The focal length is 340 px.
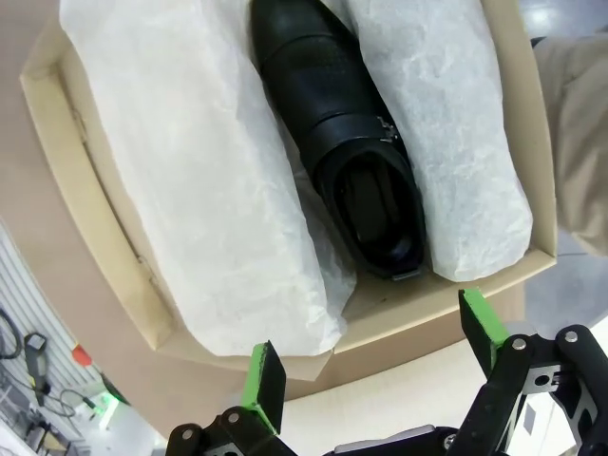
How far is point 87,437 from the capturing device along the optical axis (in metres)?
0.639

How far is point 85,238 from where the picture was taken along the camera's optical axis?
0.979 feet

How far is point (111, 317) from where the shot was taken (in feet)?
1.261

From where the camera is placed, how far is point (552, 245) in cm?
24.3

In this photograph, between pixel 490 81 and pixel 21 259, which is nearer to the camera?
pixel 490 81

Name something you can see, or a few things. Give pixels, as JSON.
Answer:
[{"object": "glossy black shoe", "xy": [332, 123]}]

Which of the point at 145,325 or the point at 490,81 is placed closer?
the point at 490,81

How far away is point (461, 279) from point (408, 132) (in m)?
0.119

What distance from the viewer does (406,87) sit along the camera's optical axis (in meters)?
0.206

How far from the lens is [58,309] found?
0.372 metres

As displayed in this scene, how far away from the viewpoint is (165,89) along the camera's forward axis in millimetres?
191

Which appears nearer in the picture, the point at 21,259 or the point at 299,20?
the point at 299,20

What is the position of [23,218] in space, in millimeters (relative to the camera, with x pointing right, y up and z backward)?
(-355, 33, -317)

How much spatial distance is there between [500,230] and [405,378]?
9.40 inches

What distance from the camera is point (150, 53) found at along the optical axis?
0.182 m

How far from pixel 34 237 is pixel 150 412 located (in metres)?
0.323

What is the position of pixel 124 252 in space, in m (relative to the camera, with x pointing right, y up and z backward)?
(-0.203, -0.008, -0.337)

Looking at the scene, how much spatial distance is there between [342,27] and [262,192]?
135mm
